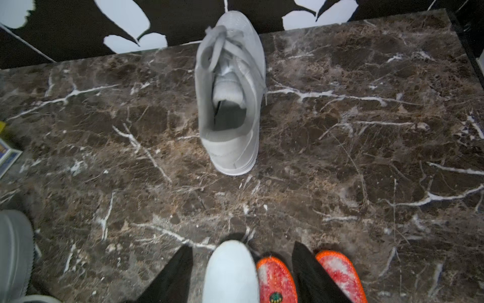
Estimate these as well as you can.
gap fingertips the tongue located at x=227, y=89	18.8 cm.
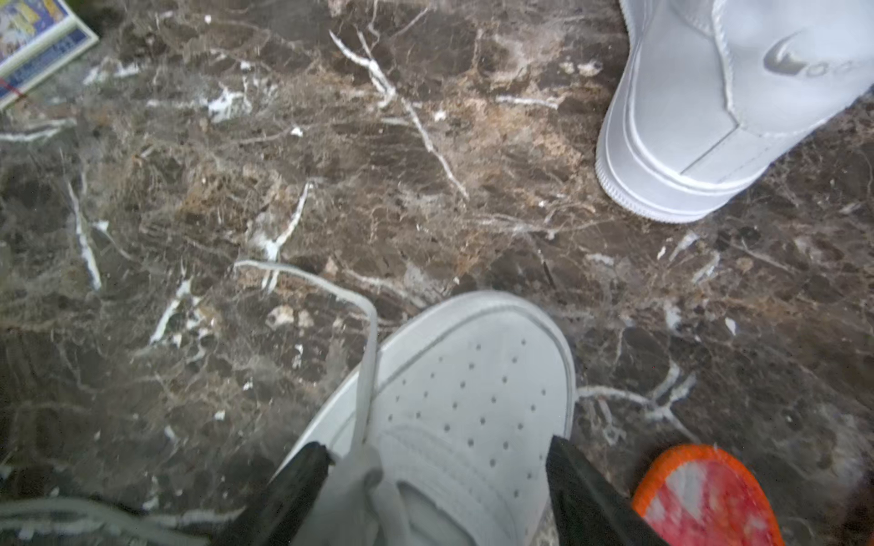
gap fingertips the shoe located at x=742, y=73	16.1 cm.
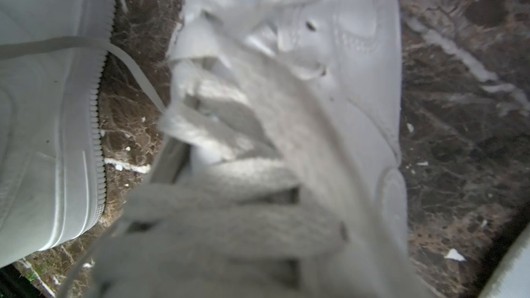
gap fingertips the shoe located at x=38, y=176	15.4 cm.
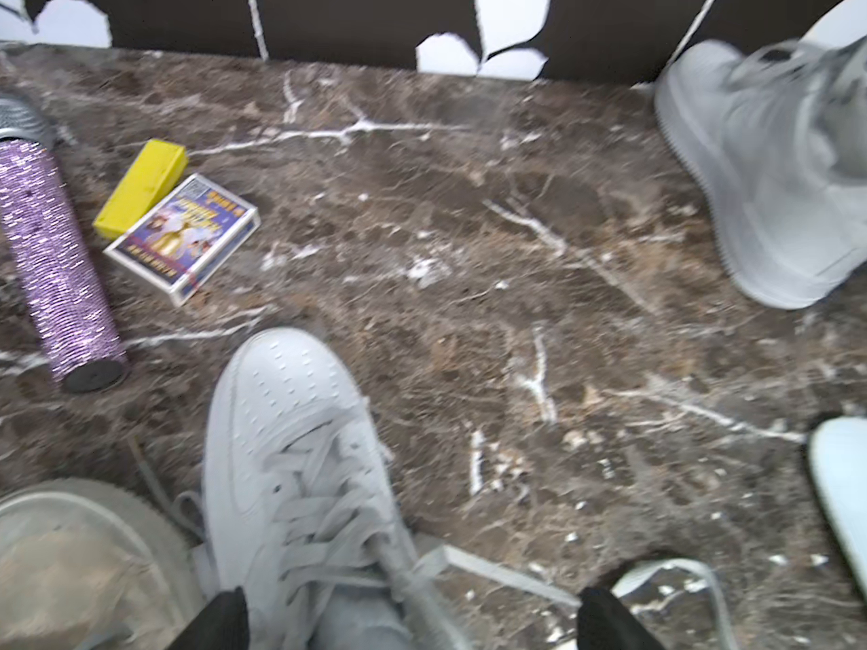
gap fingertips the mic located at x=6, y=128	40.9 cm.
